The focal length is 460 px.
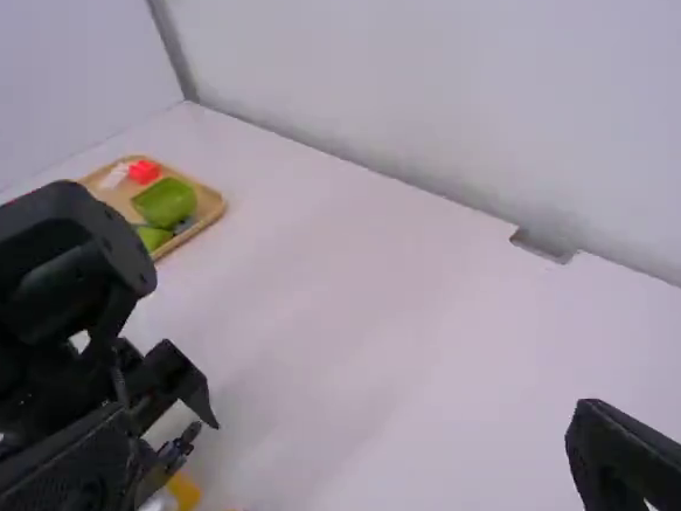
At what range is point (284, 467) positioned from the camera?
353 millimetres

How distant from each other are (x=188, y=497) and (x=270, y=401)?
94 mm

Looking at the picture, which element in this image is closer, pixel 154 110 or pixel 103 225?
pixel 103 225

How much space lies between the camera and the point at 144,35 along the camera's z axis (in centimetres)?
82.7

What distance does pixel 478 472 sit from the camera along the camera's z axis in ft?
1.075

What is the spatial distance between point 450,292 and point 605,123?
21.0 centimetres

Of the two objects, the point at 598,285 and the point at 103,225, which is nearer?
the point at 103,225

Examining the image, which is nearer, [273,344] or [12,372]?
[12,372]

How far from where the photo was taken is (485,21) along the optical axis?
43.5cm

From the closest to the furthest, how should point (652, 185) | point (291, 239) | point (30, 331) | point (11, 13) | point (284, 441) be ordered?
point (30, 331) < point (284, 441) < point (652, 185) < point (291, 239) < point (11, 13)

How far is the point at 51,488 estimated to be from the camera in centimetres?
7.1

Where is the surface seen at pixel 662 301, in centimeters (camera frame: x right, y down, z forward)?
(29.7, 4.2, 41.1)

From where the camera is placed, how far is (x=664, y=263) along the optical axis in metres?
0.442

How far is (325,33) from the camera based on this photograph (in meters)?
0.592

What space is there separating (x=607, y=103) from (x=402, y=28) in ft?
0.758

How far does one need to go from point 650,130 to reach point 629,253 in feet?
0.437

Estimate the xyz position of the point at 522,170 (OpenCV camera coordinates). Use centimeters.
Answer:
(20.0, -9.4, 49.8)

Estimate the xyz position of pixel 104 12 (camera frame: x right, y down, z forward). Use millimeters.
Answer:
(-393, -405, 768)

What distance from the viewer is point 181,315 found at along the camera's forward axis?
19.29 inches

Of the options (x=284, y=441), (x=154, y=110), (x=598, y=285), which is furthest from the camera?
(x=154, y=110)

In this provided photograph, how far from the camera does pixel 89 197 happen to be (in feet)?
0.773

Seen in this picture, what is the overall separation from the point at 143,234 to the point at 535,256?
44.9 centimetres

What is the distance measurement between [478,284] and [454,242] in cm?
6.8
